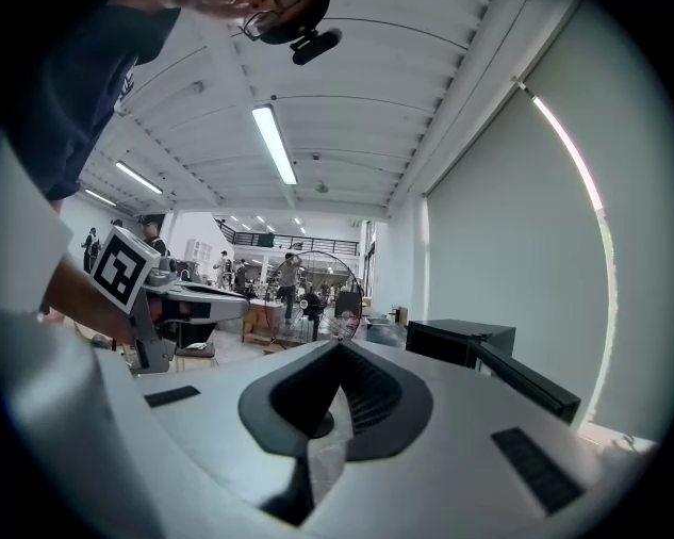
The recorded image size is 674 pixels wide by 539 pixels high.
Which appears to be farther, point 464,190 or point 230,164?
point 230,164

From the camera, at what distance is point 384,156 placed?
1.833 m

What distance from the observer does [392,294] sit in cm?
267.9

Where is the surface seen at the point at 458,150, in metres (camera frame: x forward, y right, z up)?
(1.115, 1.199, 1.172)

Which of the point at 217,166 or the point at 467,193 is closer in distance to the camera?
the point at 467,193

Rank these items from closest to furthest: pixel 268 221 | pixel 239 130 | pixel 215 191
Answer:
pixel 239 130 → pixel 215 191 → pixel 268 221

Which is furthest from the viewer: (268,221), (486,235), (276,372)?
(268,221)

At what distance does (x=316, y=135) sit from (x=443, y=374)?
2.325m

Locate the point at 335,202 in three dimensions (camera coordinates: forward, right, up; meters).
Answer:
(3.200, -0.027, 1.395)

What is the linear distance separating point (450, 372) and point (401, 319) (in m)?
2.305

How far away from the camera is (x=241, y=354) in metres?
2.086

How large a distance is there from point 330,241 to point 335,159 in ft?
8.149

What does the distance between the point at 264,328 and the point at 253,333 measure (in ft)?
0.833

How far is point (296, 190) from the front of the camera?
2.887 metres

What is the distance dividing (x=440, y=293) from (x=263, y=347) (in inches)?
110.11

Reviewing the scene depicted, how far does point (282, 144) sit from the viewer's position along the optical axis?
1426 mm

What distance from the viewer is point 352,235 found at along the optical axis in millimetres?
4319

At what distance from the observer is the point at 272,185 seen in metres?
2.779

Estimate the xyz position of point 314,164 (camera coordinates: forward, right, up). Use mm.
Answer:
(2159, -350, 1591)

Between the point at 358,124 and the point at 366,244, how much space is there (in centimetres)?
302.6

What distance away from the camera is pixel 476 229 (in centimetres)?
109.0

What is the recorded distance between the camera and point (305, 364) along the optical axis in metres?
0.079

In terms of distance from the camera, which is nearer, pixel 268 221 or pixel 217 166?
pixel 217 166
